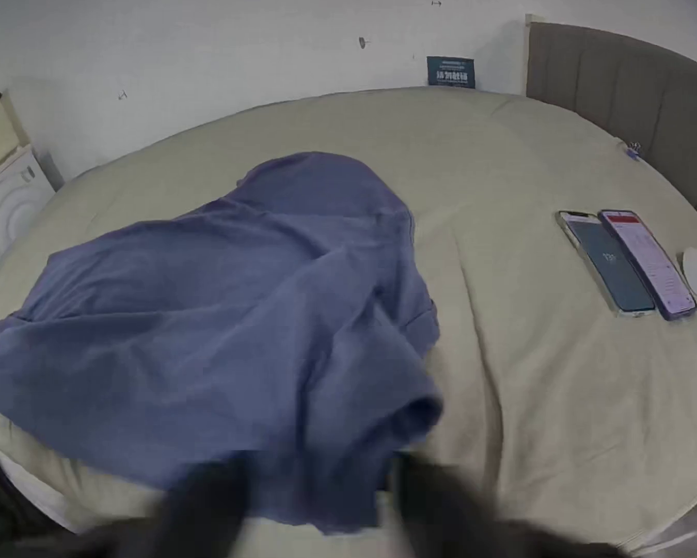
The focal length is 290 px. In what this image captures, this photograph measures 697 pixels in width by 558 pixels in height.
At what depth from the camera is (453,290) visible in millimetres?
227

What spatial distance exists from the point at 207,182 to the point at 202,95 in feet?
2.673

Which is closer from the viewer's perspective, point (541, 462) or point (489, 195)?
point (541, 462)

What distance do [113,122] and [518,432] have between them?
159.9 centimetres

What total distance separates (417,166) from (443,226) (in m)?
0.135

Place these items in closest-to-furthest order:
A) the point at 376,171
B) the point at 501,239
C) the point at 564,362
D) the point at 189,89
the point at 564,362 < the point at 501,239 < the point at 376,171 < the point at 189,89

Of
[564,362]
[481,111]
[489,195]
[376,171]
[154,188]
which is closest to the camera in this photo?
[564,362]

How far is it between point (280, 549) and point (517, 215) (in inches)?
14.16

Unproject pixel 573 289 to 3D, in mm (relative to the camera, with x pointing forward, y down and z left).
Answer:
(214, 1, -200)

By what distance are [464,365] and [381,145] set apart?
1.219 feet

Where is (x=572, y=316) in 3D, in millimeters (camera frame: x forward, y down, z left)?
(196, 22, -184)

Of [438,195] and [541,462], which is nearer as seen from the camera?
[541,462]

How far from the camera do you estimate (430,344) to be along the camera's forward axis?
0.201 metres

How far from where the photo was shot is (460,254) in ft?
0.829

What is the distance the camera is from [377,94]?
32.21 inches

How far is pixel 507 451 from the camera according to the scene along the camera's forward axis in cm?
13.8

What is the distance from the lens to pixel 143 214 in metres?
0.403

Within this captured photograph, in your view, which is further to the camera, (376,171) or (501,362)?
(376,171)

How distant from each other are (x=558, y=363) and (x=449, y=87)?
3.450ft

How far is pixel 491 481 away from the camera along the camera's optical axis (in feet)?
0.419

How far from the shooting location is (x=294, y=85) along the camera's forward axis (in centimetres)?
93.4

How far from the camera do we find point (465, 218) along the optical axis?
0.288 m

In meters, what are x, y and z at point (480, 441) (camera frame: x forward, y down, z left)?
(0.145, 0.093, -0.081)
